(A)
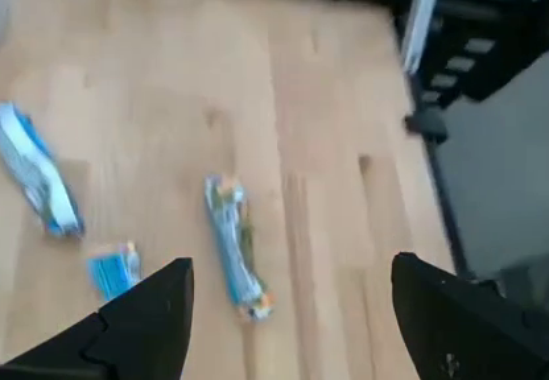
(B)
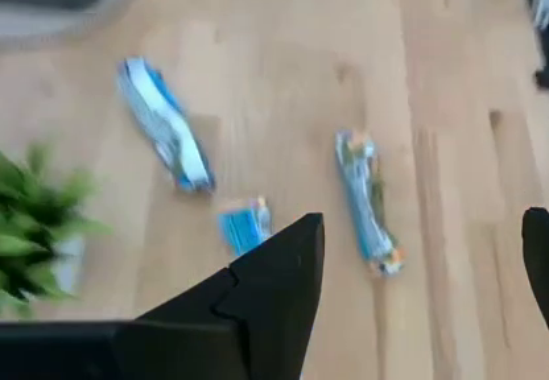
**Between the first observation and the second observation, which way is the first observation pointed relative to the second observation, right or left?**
right

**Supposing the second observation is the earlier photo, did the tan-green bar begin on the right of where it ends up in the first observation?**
yes

